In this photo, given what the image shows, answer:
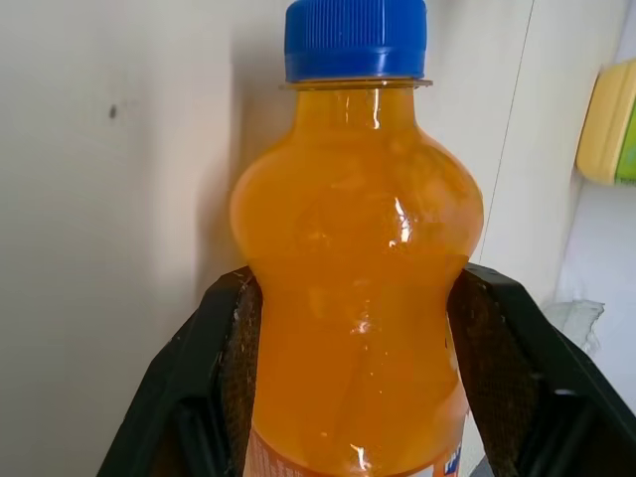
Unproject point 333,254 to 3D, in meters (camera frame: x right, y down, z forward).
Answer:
(0.004, 0.004, 0.078)

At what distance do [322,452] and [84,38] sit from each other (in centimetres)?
10.2

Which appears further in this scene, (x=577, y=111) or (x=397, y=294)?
(x=577, y=111)

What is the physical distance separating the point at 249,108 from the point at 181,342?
64 millimetres

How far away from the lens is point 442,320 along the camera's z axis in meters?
0.091

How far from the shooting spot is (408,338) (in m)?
0.088

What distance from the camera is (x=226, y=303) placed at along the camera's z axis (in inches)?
3.06

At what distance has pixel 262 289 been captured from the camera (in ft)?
0.292

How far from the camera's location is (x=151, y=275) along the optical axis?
0.091 metres

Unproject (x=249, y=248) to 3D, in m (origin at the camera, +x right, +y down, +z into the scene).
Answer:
(-0.014, 0.003, 0.086)

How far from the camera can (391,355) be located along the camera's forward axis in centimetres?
8.7

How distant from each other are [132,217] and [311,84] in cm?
4.8

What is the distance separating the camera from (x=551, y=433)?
2.42 inches

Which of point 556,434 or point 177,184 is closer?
point 556,434

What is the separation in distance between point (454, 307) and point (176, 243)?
6.8cm

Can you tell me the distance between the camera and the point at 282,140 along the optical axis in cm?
9.0

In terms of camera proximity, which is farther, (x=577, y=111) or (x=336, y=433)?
(x=577, y=111)

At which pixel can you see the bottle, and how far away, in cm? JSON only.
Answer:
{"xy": [358, 298], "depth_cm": 8.2}
